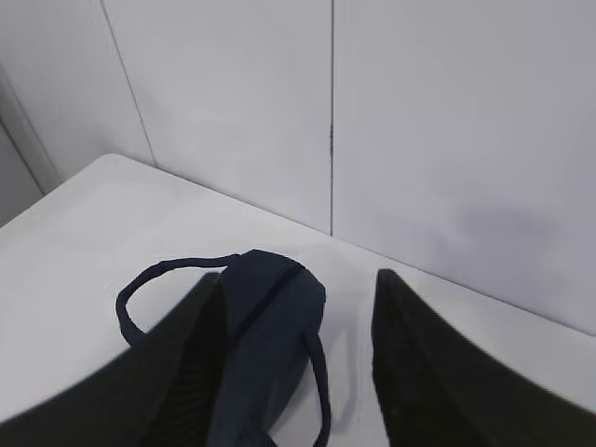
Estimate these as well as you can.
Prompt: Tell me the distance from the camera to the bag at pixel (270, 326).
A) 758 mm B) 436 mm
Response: B)

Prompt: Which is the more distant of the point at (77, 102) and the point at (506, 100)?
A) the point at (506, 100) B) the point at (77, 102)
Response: B)

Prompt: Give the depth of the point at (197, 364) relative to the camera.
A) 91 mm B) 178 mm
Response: A)

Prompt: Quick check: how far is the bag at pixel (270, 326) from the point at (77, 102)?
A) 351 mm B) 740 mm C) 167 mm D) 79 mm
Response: B)

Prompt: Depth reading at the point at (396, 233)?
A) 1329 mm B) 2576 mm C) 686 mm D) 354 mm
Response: C)

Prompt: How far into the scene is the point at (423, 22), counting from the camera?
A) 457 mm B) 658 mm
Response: A)

